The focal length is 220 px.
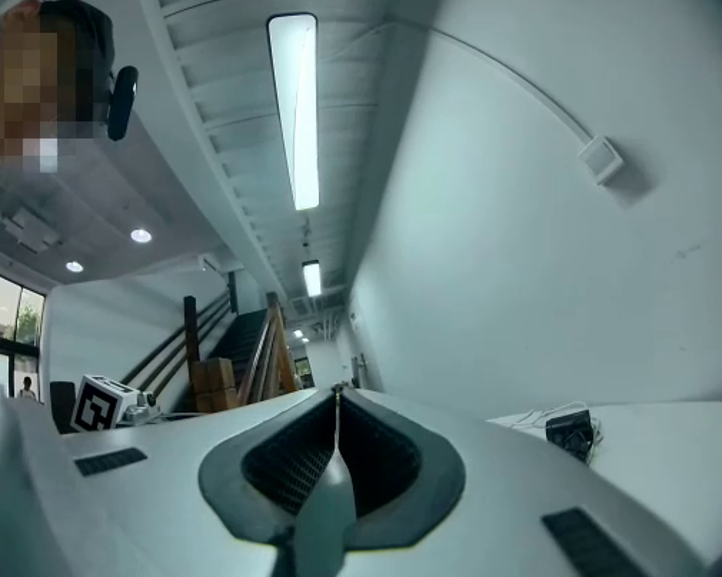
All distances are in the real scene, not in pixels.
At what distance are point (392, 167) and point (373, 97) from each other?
51.9cm

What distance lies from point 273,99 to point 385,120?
71.1 cm

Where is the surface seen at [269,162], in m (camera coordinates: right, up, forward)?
(-0.665, 0.946, 1.370)

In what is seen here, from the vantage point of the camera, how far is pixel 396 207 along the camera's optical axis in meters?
1.410

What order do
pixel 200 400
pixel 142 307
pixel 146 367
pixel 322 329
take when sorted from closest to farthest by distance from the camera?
pixel 200 400
pixel 146 367
pixel 142 307
pixel 322 329

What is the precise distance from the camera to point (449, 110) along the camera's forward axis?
71.2 centimetres

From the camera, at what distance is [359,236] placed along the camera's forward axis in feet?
7.776

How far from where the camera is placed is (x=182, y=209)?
182.8 centimetres

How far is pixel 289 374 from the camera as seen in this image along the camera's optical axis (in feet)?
8.651

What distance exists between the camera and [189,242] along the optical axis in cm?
229.5

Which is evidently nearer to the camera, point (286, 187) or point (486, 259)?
point (486, 259)

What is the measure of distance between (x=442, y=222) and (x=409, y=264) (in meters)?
0.472

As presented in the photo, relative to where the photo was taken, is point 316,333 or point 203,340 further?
point 316,333

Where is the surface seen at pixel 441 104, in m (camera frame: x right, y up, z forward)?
(0.362, 0.783, 0.737)

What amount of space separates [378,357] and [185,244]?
3.011 m

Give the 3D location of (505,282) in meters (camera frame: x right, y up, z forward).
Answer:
(0.548, 0.022, 0.747)

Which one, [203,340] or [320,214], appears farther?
[203,340]

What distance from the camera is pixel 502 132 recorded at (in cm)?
55.1

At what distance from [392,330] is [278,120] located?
6.468 ft

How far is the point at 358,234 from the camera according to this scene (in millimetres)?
2385

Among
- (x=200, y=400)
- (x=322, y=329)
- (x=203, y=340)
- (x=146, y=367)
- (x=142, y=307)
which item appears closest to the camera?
(x=200, y=400)

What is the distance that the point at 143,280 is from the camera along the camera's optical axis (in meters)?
1.885

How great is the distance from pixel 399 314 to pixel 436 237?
891 mm
